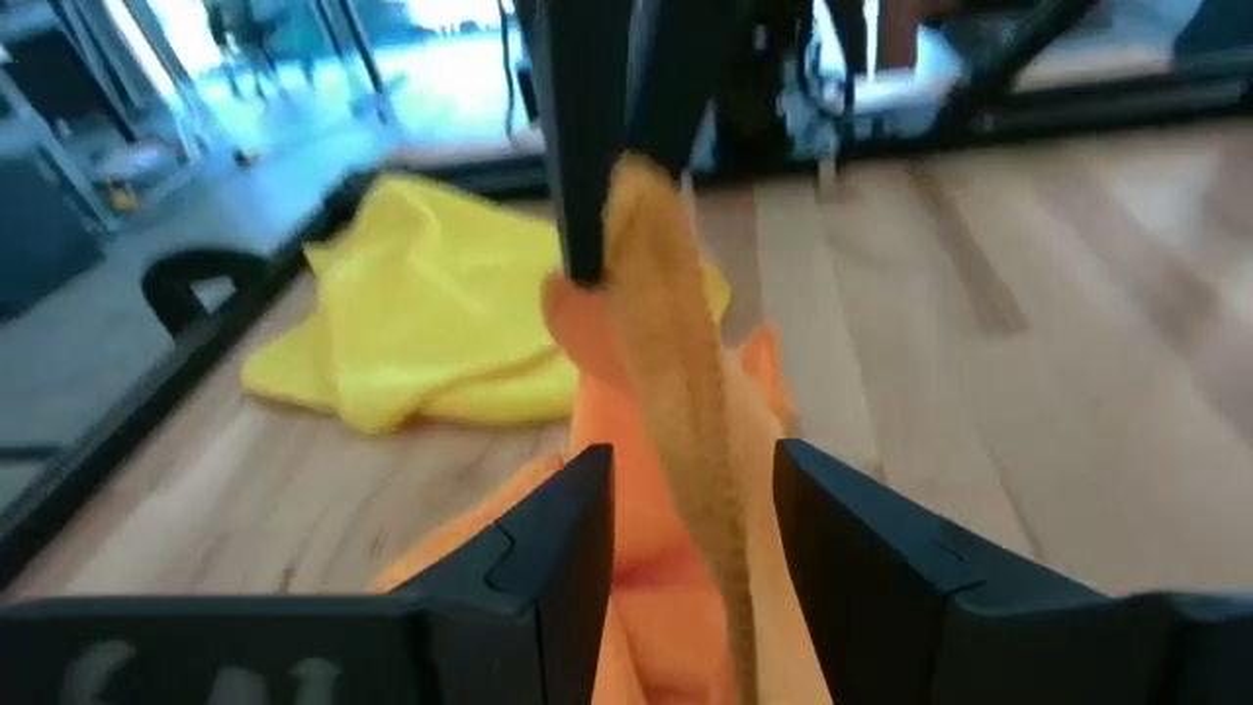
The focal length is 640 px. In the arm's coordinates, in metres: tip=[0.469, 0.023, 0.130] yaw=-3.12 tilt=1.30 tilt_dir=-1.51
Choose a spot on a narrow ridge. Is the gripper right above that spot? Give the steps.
Narrow ridge: pixel (684, 392)
Going straight down, the gripper lands at: (690, 469)
Error right in the image ≈ 0.001 m
Error up in the image ≈ -0.003 m
Image right, in the arm's axes = (cos(yaw), sin(yaw)) = (cos(-3.12), sin(-3.12)) = (-1.000, -0.022)
Image up, in the arm's axes = (-sin(yaw), cos(yaw)) = (0.022, -1.000)
Move = error right × image right + error up × image up = 0.001 × (-1.000, -0.022) + (-0.003) × (0.022, -1.000) = (-0.001, 0.003) m
Target = tip + move = (0.469, 0.023) + (-0.001, 0.003) = (0.468, 0.026) m
Length of the move = √((-0.001)² + 0.003²) = 0.003 m
Lined up (within 0.02 m)? 0.003 < 0.02, so yes
